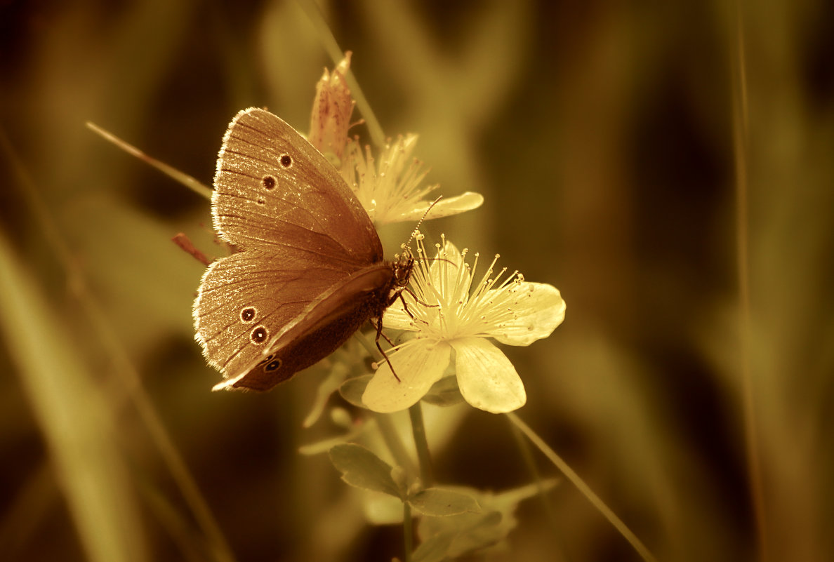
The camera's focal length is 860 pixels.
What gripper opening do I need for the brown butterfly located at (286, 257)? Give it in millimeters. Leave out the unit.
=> 26
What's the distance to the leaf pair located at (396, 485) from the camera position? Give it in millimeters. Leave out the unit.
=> 83
